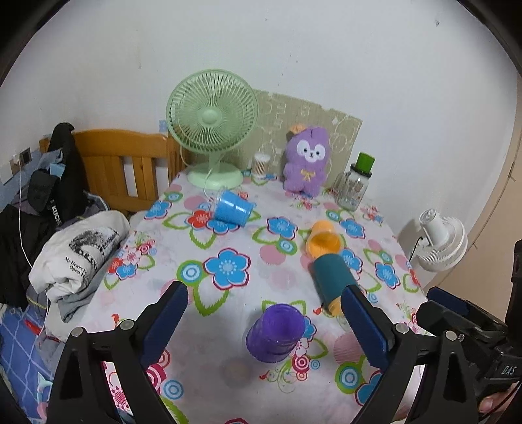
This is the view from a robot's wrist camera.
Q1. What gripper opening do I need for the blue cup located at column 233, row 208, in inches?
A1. 3.0

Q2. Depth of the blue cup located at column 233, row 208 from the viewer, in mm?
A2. 420

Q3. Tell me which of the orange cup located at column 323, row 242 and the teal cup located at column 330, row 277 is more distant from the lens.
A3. orange cup

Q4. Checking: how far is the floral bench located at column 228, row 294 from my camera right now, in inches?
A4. 12.5

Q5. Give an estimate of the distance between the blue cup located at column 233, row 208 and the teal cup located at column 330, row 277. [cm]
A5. 23.8

